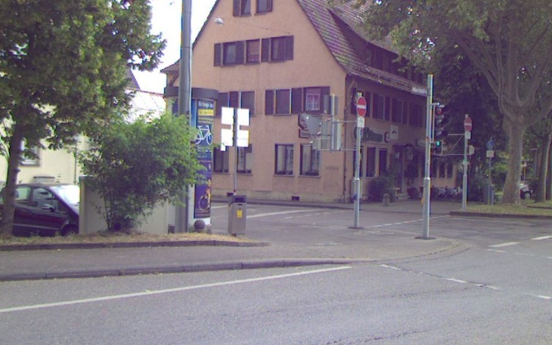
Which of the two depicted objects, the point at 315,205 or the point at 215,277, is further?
the point at 315,205

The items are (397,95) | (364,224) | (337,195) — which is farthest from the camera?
(397,95)

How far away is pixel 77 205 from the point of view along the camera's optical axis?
540 inches

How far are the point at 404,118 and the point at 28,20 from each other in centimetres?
3080

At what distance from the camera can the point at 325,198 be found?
3146 cm

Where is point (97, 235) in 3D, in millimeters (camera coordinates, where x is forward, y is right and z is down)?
(11156, -3176, 1087)

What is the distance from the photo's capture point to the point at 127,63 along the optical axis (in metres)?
11.6

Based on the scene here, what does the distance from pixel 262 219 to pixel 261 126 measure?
1473cm

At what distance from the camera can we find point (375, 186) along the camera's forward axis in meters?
34.7

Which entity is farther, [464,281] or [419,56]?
[419,56]

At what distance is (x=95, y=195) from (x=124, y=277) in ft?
17.4

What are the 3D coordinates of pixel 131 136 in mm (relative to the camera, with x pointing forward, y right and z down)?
(12016, -2754, -656)

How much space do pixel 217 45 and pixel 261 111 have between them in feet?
16.1

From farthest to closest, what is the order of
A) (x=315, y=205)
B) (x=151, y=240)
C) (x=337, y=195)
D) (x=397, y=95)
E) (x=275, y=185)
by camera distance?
(x=397, y=95) > (x=275, y=185) > (x=337, y=195) > (x=315, y=205) > (x=151, y=240)

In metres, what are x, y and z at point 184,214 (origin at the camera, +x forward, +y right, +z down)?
(18.21, -2.67, 1.16)

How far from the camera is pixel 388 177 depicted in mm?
36627

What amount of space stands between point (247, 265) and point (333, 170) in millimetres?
23080

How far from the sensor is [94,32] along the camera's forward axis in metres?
11.8

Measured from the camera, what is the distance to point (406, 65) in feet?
138

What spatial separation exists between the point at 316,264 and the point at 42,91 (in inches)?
213

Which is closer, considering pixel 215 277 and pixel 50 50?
pixel 215 277

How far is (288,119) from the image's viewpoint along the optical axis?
34072 millimetres

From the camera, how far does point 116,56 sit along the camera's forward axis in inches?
435
